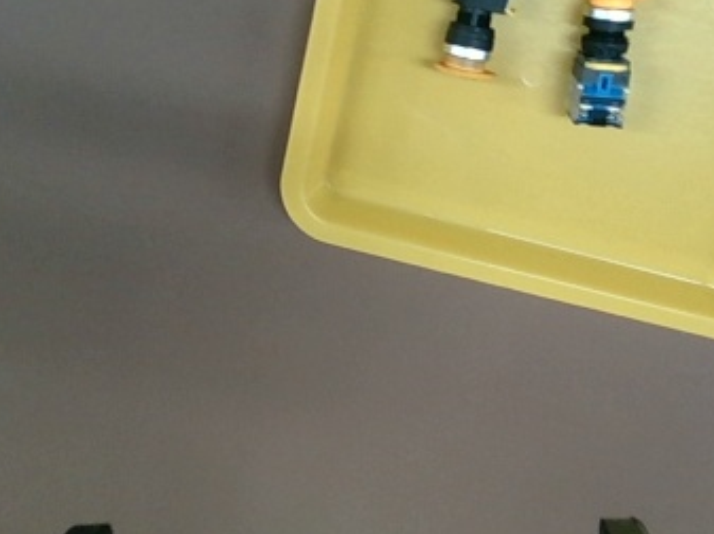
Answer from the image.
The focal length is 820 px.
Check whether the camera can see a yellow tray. yes
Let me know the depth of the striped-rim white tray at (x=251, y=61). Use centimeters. can't see any striped-rim white tray
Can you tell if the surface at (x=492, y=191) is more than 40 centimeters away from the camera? yes
